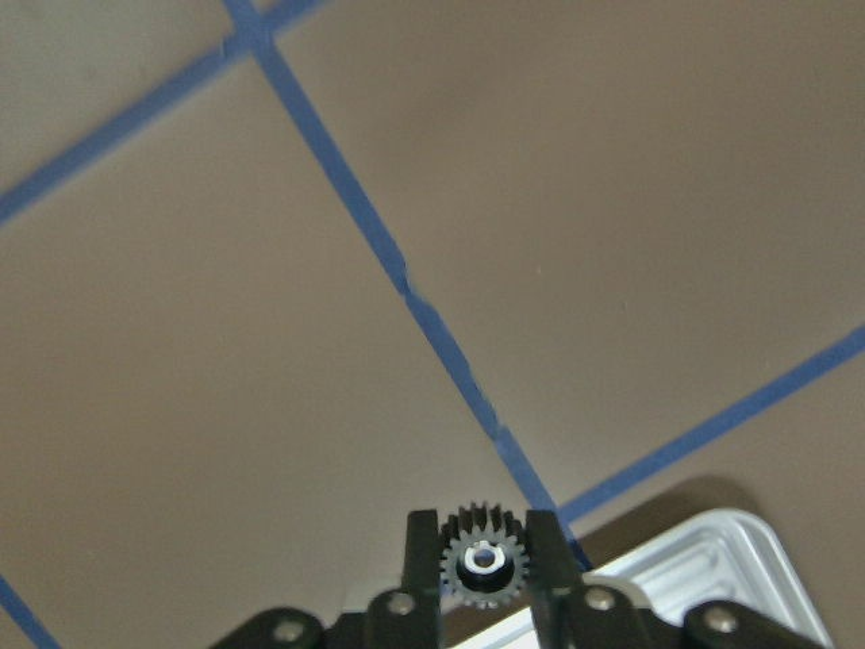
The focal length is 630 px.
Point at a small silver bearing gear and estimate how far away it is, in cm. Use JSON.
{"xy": [484, 561], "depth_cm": 14.5}
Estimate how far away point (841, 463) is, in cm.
28.0
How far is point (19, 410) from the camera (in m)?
0.273
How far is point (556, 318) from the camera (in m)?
0.267
